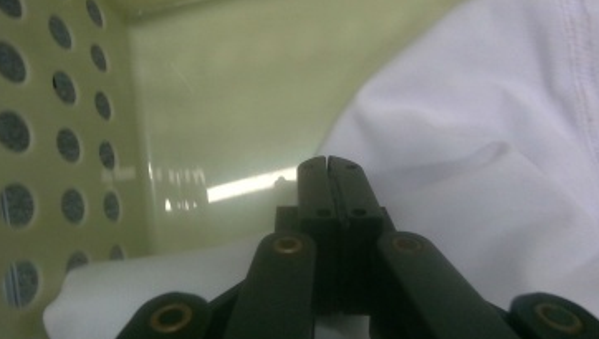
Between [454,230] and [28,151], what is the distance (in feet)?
0.32

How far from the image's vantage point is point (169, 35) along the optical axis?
0.13 metres

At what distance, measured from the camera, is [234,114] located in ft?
0.41

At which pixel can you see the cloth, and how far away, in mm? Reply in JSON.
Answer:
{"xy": [503, 133], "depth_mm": 92}

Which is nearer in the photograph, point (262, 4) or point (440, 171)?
point (440, 171)

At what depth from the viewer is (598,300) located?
0.08m

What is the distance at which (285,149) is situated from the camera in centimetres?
12.2

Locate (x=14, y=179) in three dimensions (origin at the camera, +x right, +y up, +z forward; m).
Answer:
(-0.056, -0.002, 0.068)

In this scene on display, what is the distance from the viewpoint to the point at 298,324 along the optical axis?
5.2 cm

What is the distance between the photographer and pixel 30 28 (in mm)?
79

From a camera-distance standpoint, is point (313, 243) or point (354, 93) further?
point (354, 93)

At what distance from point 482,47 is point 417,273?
7.1 centimetres

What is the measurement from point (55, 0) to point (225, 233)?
81 millimetres

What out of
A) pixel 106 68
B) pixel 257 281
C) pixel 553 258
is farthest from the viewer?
pixel 106 68

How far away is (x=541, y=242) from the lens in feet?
0.28

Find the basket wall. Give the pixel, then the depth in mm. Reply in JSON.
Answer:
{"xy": [23, 133], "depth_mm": 73}

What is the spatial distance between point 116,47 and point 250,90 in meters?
0.05

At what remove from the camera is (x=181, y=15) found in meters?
0.13

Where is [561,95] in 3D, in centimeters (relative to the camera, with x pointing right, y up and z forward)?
(6.5, 1.9, 9.0)
